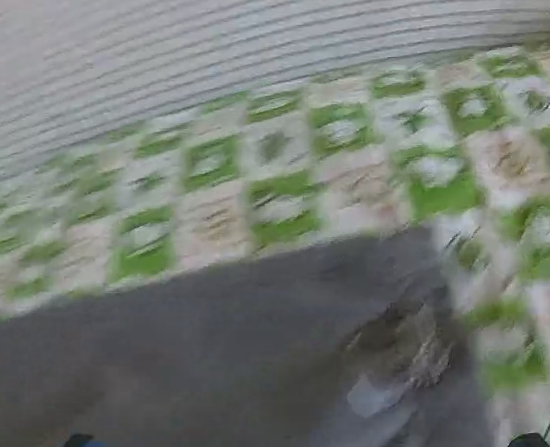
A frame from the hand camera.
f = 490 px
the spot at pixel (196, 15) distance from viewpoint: 29.7cm.
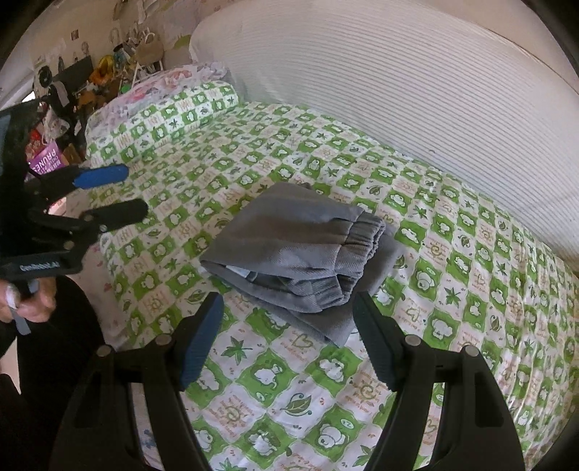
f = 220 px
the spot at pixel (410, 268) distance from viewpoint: 21.7cm.
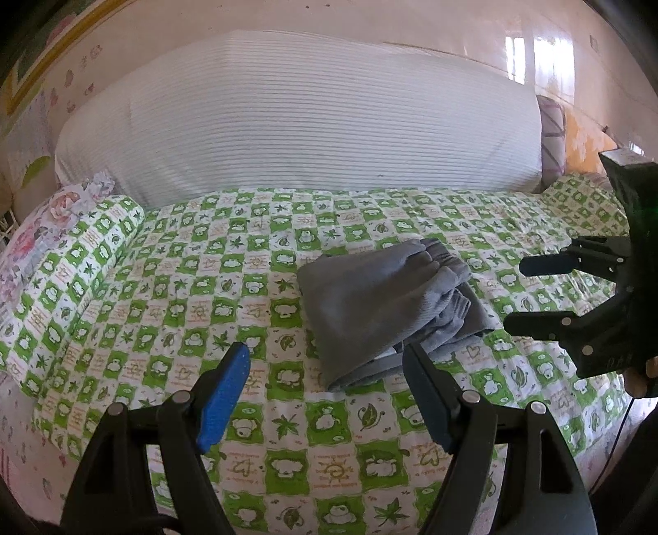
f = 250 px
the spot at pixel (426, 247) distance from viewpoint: 27.6cm.
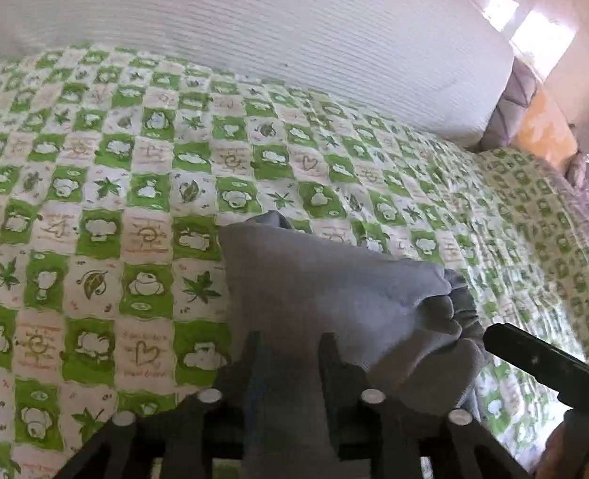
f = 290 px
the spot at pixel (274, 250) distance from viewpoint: 16.8cm.
